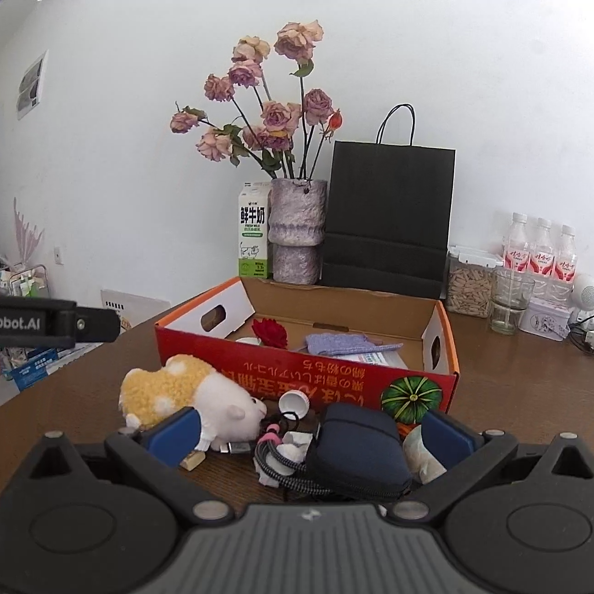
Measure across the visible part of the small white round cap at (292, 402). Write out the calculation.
Real size ≈ 3.1 cm
Opposite edges: (282, 395), (306, 413)
Size in the image = √((306 − 282)² + (413 − 395)²) = 30 px
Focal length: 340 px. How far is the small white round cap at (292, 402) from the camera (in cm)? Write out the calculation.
Depth = focal length × real size ÷ size in the image = 340 × 3.1 ÷ 30 = 35.1 cm
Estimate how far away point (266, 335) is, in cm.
44.5
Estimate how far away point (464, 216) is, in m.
0.674
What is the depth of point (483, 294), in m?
0.619
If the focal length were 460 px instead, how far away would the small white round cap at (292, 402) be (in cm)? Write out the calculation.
Depth = focal length × real size ÷ size in the image = 460 × 3.1 ÷ 30 = 47.5 cm
